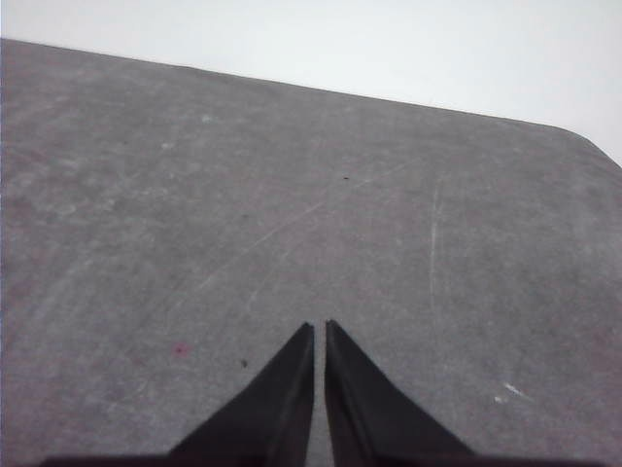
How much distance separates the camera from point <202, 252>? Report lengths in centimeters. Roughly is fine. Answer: Roughly 32 cm
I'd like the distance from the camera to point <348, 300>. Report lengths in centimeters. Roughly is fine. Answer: Roughly 30 cm
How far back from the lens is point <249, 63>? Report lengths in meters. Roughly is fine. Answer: Roughly 0.67 m
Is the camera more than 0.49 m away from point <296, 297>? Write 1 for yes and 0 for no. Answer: 0
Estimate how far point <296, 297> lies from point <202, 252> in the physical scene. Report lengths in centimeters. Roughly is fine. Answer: Roughly 8 cm
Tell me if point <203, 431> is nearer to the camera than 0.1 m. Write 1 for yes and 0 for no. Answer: 1
